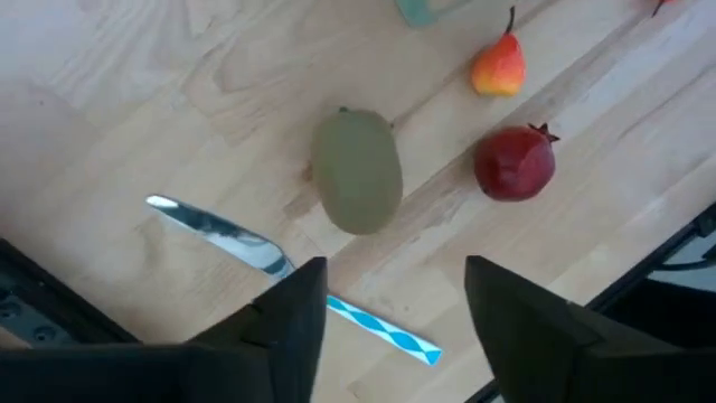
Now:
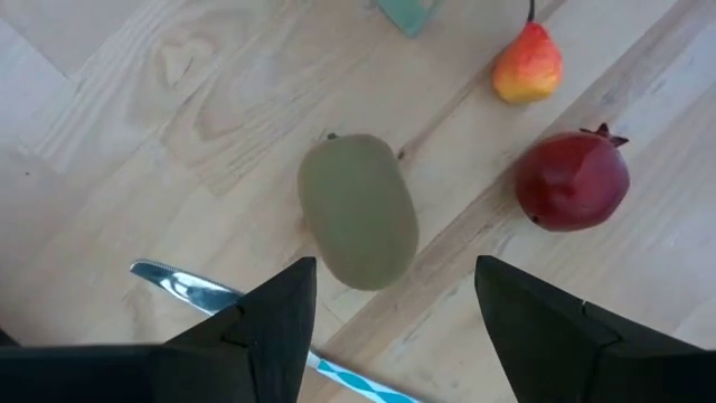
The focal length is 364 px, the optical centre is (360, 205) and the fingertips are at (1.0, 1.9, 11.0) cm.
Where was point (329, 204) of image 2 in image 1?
[339, 165]
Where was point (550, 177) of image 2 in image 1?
[503, 161]
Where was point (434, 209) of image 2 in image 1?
[410, 175]
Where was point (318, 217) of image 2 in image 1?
[328, 174]
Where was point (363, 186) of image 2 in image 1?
[367, 154]
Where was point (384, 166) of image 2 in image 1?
[383, 141]
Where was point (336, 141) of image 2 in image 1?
[346, 115]
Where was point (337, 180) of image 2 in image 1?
[348, 147]
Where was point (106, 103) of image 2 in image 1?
[127, 45]
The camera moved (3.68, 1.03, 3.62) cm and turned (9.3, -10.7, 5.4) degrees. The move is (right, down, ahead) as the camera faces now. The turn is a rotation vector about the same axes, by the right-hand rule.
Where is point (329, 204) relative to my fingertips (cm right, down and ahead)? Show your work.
Same point in image 1: (339, 165)
Lens distortion: small
Without the rotation = (339, 165) rotated by (-9.3, 10.7, -5.4) degrees = (406, 223)
Shift in x = 406 − 329 = 77 px
Pixels from centre = 406 − 360 = 46 px
Depth = (focal length × move right − pixels from centre × move ahead) / shift = (364 × 3.68 − 46 × 3.62) / 77 = (1339.52 − 166.52) / 77 = 1173 / 77 = 15.2 cm
Right of the camera = (x − centre x) × depth / focal length = (329 − 360) × 15.2 / 364 = -1.3 cm
Down from the camera = (y − centre y) × depth / focal length = (204 − 205) × 15.2 / 364 = 0.0 cm
From the fingertips = (right, down, depth) − fingertips = (-1.3, 0.0, 15.2) − (1.0, 1.9, 11.0) = (-2.3, -1.9, 4.2) cm
Between the fingers? no
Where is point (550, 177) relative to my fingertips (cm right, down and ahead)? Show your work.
Same point in image 1: (503, 161)
Lens distortion: small
Without the rotation = (503, 161) rotated by (-9.3, 10.7, -5.4) degrees = (584, 201)
Shift in x = 584 − 550 = 34 px
Pixels from centre = 584 − 360 = 224 px
Depth = (focal length × move right − pixels from centre × move ahead) / shift = (364 × 3.68 − 224 × 3.62) / 34 = (1339.52 − 810.88) / 34 = 528.64 / 34 = 15.5 cm
Right of the camera = (x − centre x) × depth / focal length = (550 − 360) × 15.5 / 364 = 8.1 cm
Down from the camera = (y − centre y) × depth / focal length = (177 − 205) × 15.5 / 364 = -1.2 cm
From the fingertips = (right, down, depth) − fingertips = (8.1, -1.2, 15.5) − (1.0, 1.9, 11.0) = (7.1, -3.1, 4.5) cm
Between the fingers? no
